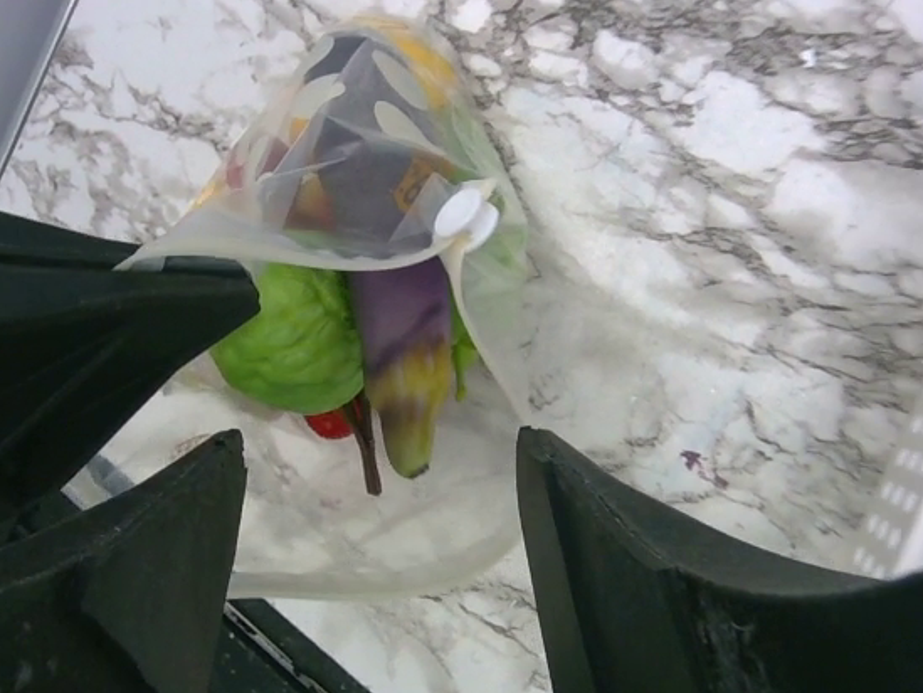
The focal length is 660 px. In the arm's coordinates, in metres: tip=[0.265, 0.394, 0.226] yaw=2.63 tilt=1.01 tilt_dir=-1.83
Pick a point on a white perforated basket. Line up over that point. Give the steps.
White perforated basket: at (898, 537)
Going straight down, the gripper lands at: (547, 432)
Offset right in the picture ~ 0.135 m
Offset up in the picture ~ -0.036 m
Picture right, in the arm's axes = (cos(yaw), sin(yaw)) = (cos(2.63), sin(2.63)) = (-0.872, 0.490)
Picture up, in the arm's axes = (-sin(yaw), cos(yaw)) = (-0.490, -0.872)
Move = offset right * picture right + offset up * picture up = 0.135 * (-0.872, 0.490) + (-0.036) * (-0.490, -0.872) = (-0.100, 0.098) m
Target = tip + move = (0.265, 0.394) + (-0.100, 0.098) = (0.165, 0.492) m
Length of the move = sqrt((-0.100)**2 + 0.098**2) = 0.140 m
Already lined up (within 0.02 m)? 0.140 >= 0.02, so no
